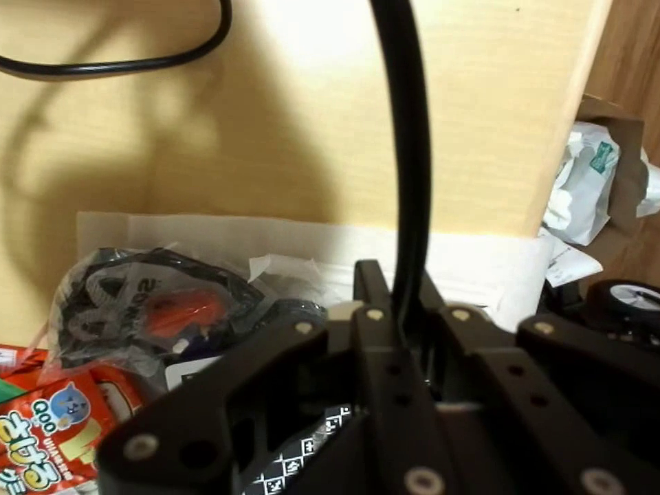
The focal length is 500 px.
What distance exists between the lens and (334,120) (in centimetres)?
42.5

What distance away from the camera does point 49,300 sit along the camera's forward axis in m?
0.439

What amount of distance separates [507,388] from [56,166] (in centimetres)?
40.3

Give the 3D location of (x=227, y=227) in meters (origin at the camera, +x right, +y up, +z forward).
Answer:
(-0.091, 0.017, 0.443)

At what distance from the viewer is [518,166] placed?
1.562 feet

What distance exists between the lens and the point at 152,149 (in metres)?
0.406

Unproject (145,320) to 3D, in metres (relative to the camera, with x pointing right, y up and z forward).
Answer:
(-0.155, -0.061, 0.416)

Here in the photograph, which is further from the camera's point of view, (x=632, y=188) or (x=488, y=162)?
(x=632, y=188)

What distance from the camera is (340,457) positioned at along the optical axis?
0.085m

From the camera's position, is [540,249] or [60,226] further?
[540,249]

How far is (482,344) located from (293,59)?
1.098 ft

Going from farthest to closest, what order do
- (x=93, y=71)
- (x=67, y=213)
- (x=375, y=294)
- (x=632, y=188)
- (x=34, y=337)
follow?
(x=632, y=188)
(x=34, y=337)
(x=67, y=213)
(x=93, y=71)
(x=375, y=294)

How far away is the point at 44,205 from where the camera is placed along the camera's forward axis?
406mm

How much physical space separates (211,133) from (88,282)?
0.517ft

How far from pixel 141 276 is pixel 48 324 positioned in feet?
0.275

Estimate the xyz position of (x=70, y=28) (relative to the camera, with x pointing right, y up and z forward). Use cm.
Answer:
(-19.3, 16.3, 36.5)

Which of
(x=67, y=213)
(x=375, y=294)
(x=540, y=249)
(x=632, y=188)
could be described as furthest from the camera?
(x=632, y=188)

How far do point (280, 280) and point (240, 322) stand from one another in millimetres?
51

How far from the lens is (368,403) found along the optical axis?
0.090 meters

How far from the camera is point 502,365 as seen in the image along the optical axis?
0.104 meters

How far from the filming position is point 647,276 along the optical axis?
1.716 meters

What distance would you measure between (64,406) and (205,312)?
0.157 m

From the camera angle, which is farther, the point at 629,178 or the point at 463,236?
the point at 629,178
